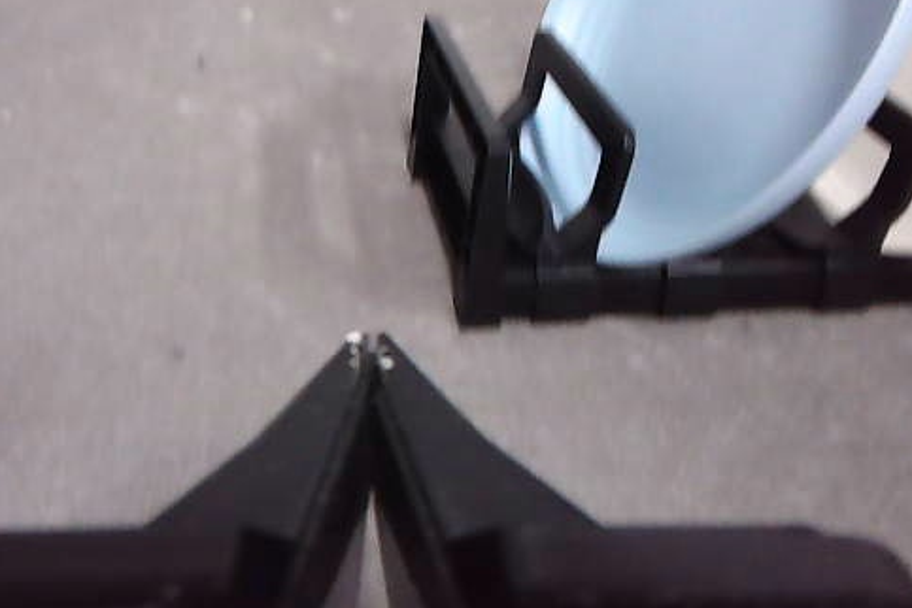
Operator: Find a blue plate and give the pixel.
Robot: 763,19
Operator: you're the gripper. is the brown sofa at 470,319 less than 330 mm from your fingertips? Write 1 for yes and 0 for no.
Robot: There isn't a brown sofa in this view.
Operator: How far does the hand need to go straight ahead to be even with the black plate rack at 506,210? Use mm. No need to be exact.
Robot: Close to 165 mm.
